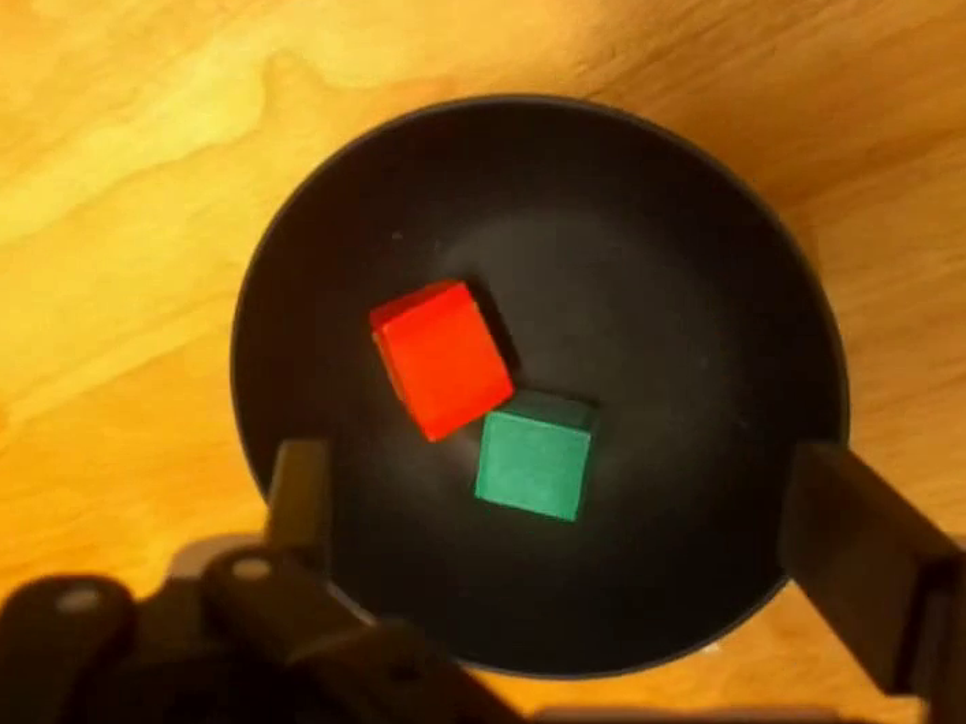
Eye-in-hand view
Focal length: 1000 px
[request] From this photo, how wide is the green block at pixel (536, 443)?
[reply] about 35 mm
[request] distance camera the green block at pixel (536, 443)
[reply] about 327 mm
